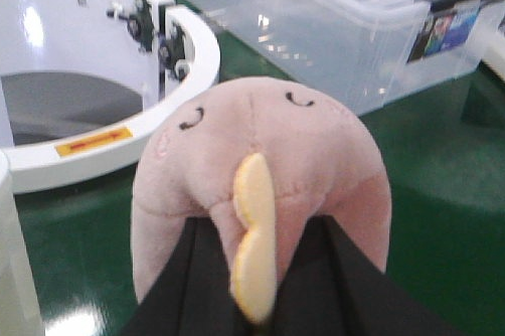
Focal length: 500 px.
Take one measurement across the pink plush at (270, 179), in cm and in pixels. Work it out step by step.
Real size ≈ 6.8 cm
Endpoints: (133, 198), (384, 165)
Size in the image = √((384 - 133)² + (198 - 165)²) = 253 px
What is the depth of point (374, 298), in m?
0.085
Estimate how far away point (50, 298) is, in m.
0.450
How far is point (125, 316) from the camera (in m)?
0.442
